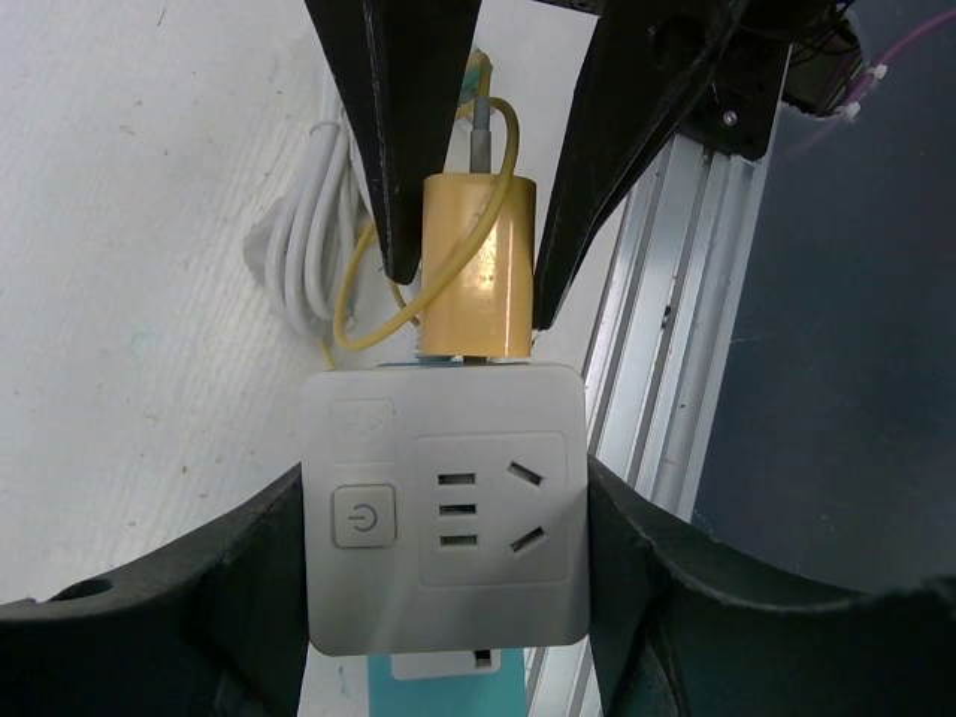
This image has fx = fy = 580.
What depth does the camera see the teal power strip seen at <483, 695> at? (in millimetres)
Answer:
around 140 millimetres
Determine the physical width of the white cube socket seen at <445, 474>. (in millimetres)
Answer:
around 58 millimetres
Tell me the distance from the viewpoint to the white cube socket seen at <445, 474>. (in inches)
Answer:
around 4.7 inches
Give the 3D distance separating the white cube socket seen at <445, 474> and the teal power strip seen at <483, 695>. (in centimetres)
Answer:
around 6.2 centimetres
